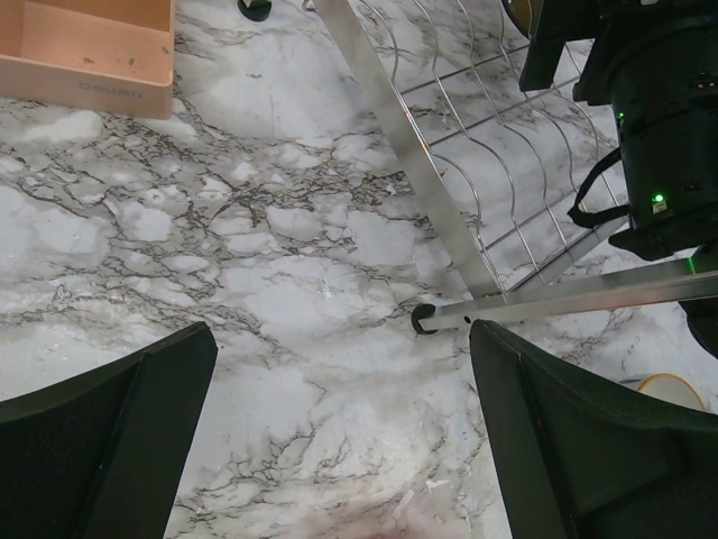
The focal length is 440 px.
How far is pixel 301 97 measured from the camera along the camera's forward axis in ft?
1.057

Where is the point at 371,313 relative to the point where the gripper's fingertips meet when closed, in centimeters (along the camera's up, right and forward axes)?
(-1.0, 1.4, 17.2)

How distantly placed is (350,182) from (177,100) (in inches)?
5.05

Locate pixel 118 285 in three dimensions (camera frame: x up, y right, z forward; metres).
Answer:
(-0.006, -0.145, 0.258)

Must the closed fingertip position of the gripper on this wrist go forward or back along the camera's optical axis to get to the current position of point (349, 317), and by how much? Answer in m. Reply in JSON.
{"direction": "forward", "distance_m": 0.165}

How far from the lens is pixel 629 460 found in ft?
0.206

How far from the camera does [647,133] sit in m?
0.223

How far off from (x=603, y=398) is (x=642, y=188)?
0.615ft

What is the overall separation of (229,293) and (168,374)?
17.4 centimetres

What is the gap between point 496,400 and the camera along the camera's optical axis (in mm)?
122

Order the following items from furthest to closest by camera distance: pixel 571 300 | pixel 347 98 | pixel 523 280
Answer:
pixel 523 280 > pixel 347 98 > pixel 571 300

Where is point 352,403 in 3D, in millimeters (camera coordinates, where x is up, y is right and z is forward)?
(-89, -7, 306)

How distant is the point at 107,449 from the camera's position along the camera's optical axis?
0.086 m

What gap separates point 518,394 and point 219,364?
21.4 cm

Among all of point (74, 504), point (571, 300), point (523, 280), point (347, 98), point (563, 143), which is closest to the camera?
point (74, 504)

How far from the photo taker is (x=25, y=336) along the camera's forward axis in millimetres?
237

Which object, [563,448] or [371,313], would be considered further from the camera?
[371,313]

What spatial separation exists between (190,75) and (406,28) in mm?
188

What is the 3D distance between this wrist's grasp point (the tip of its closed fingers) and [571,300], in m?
0.122

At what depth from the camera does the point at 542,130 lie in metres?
0.420

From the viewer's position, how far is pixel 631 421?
6.4 centimetres

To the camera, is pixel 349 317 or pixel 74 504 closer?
pixel 74 504

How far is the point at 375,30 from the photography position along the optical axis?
357 mm

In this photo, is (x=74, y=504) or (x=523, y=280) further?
(x=523, y=280)

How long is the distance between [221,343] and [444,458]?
185mm

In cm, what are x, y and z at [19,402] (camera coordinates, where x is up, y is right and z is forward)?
(-2.3, -6.4, 8.0)

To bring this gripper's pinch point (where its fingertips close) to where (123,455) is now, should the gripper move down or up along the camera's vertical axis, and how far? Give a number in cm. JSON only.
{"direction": "down", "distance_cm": 2.0}
